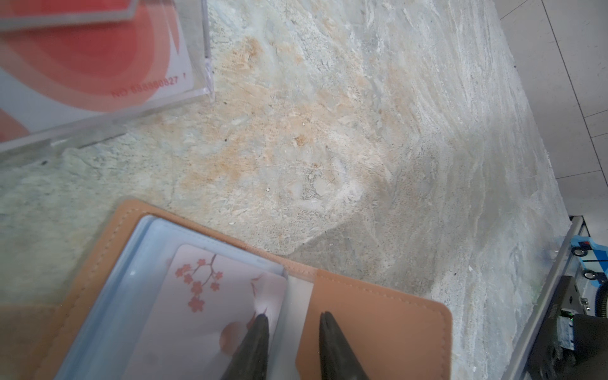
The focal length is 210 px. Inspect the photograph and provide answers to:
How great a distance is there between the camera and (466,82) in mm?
278

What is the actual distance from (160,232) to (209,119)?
0.06m

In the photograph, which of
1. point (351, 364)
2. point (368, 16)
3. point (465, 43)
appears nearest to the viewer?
point (351, 364)

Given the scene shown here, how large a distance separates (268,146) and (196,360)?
10.1 centimetres

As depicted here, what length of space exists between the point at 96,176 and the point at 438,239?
23.7 cm

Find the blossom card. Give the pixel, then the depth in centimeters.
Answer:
[211,295], 9.6 centimeters

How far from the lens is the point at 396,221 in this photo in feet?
0.55

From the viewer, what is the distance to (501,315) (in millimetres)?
224

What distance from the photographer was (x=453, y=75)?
0.864 ft

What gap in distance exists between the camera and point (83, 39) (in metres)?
0.07

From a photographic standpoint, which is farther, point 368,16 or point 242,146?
point 368,16

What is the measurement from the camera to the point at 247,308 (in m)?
0.10

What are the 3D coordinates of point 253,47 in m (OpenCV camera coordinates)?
(-0.025, -0.086, 0.129)

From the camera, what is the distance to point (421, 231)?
0.18 meters

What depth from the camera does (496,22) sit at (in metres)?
0.38

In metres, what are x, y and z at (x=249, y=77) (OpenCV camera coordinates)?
(-0.027, -0.067, 0.124)

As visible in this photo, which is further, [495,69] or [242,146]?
[495,69]

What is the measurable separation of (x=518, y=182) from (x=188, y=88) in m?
0.43
